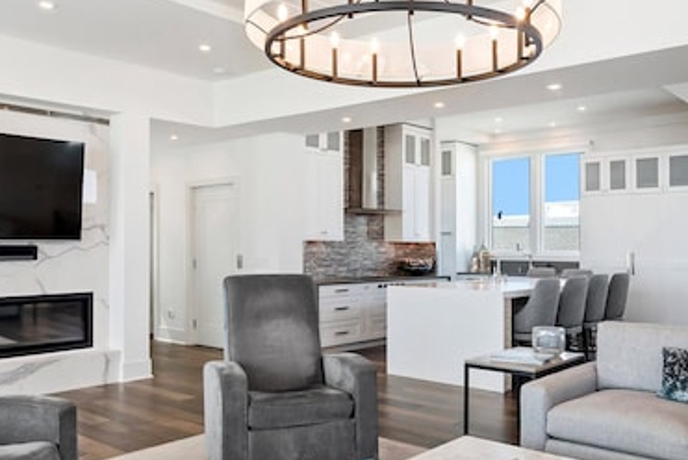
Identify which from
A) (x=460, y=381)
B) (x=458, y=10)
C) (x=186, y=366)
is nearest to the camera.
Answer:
(x=458, y=10)

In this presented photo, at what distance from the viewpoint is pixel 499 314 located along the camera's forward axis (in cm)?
563

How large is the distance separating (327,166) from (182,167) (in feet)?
6.05

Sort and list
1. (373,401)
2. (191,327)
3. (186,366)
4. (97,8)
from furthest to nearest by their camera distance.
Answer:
(191,327) > (186,366) > (97,8) > (373,401)

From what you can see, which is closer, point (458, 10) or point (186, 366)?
point (458, 10)

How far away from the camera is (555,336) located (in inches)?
166

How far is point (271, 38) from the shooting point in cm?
247

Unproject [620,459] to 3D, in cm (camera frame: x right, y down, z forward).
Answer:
(129, 107, 308)

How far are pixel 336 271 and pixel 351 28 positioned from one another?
12.8 feet

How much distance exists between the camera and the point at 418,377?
617cm

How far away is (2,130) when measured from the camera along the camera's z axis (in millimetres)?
5705

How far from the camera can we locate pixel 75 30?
5.34 meters

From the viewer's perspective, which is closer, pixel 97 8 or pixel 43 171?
pixel 97 8

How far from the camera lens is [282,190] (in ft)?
24.7

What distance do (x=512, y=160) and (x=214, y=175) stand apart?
189 inches

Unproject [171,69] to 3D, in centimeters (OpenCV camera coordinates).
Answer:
(-163, -152, 653)

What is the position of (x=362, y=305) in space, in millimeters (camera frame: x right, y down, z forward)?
(234, 917, 8230)

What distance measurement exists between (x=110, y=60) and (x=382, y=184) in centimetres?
407

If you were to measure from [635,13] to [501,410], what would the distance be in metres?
2.87

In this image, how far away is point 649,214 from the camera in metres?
8.48

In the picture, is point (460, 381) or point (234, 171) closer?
point (460, 381)

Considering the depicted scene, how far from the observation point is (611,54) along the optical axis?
4.25 meters

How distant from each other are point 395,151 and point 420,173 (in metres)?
0.58
